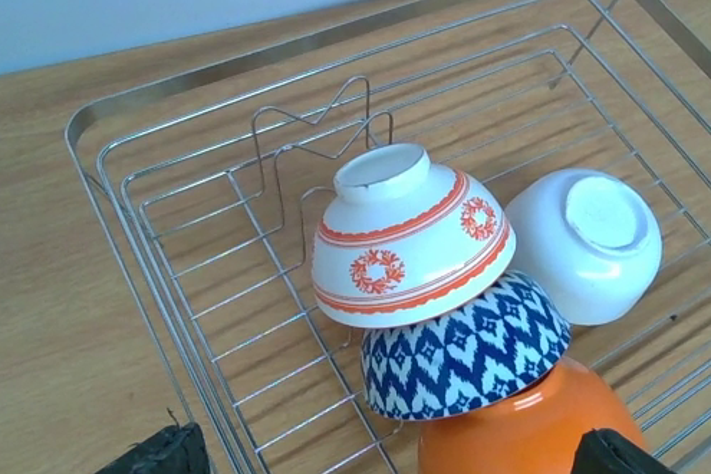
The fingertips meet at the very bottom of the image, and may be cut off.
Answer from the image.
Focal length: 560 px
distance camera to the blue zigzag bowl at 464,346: 258 mm
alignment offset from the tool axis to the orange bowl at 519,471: Right: 56 mm, down: 116 mm
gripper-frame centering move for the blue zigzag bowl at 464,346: Right: 34 mm, down: 76 mm
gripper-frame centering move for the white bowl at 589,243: Right: 121 mm, down: 69 mm
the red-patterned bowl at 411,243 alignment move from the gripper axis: Right: 9 mm, down: 35 mm
